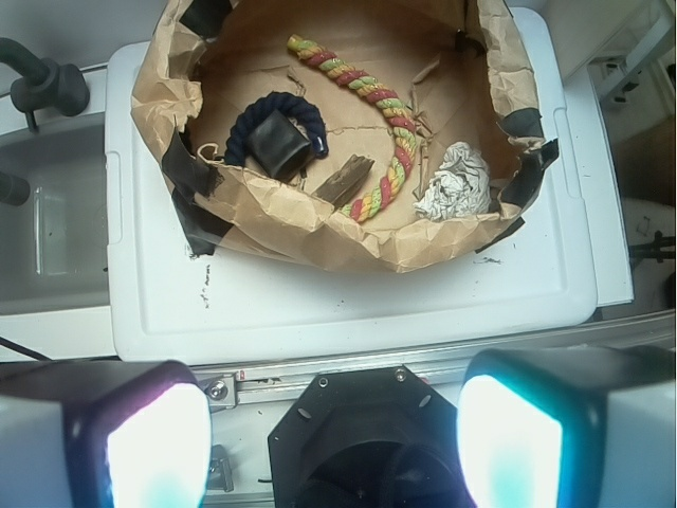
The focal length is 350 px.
**Question:** Determine the additional camera distance of pixel (x=365, y=128) over the bin at pixel (x=276, y=212). (Unit: cm)
**Answer:** 10.6 centimetres

**Question:** Find out if pixel (x=261, y=90) is farther than 18 centimetres from the camera
**Answer:** yes

**Question:** What distance separates pixel (x=390, y=58) from the camera, in cm?
**Answer:** 28.8 centimetres

**Question:** Pixel (x=125, y=198) is less than 20 centimetres from camera, true?
**Answer:** no

**Question:** How far does pixel (x=364, y=311) lie from the point of view of this shot, in cm?
**Answer:** 27.4 centimetres

**Question:** How far off is pixel (x=581, y=139) from whoever took this picture, in cm?
**Answer:** 27.6 centimetres

**Question:** Judging from the image, how far is the bin at pixel (x=276, y=212) from pixel (x=365, y=128), in cm?
**Answer:** 14.8 centimetres

